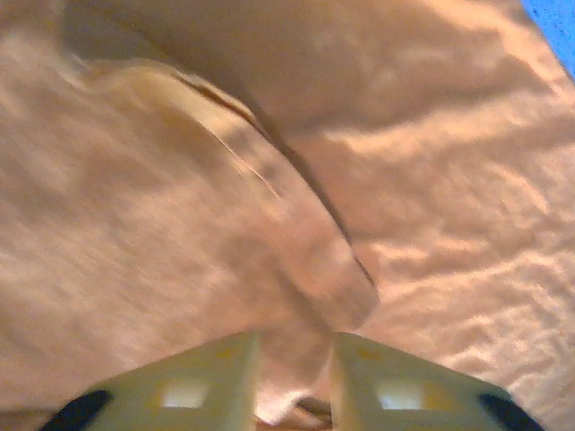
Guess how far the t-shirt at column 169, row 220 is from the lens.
about 15.0 cm
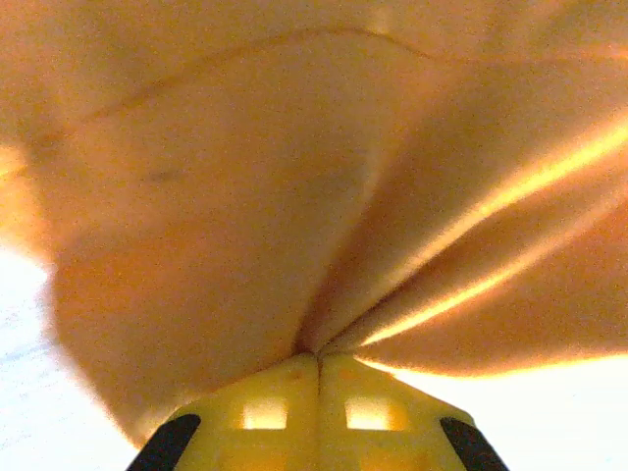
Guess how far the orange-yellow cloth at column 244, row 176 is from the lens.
about 9.5 cm
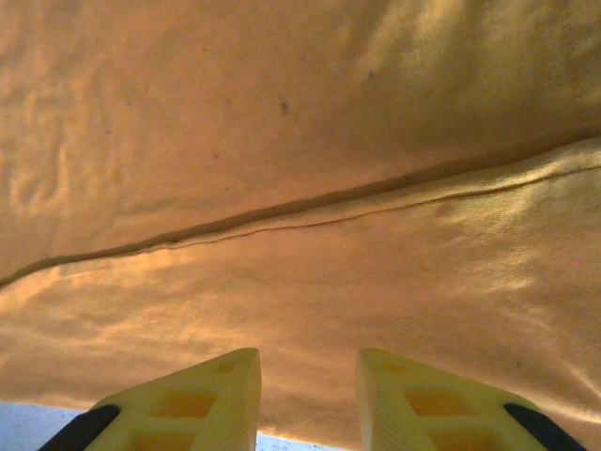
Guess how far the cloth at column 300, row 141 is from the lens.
about 13.7 cm
